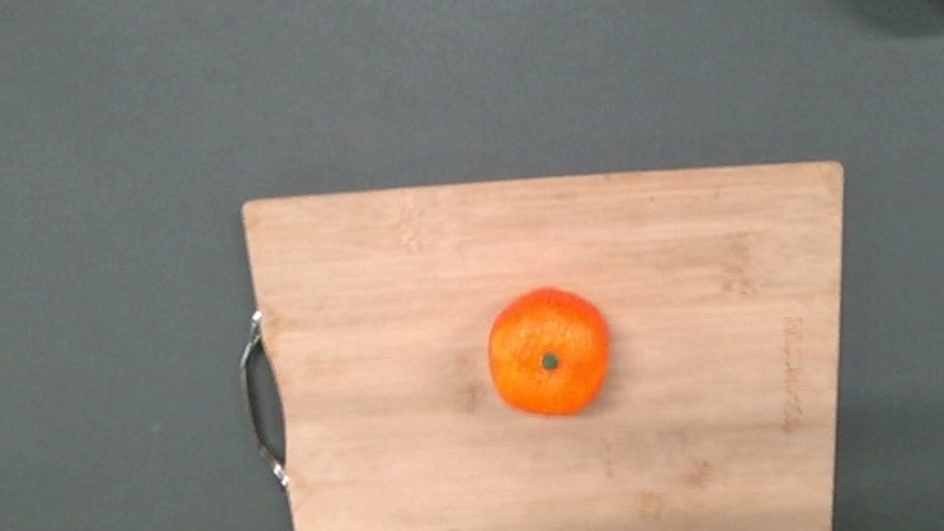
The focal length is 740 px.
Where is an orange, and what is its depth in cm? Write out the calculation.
Position in the image: (550, 334)
Edge pixels: (549, 289), (549, 414)
Apparent span = 414 - 289 = 125 px
Physical span: about 6.7 cm
Depth = focal length * physical span / apparent span = 740 * 6.7 / 125 = 39.7 cm
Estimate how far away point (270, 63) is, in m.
0.399
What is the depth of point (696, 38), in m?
0.395
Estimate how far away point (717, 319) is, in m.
0.418
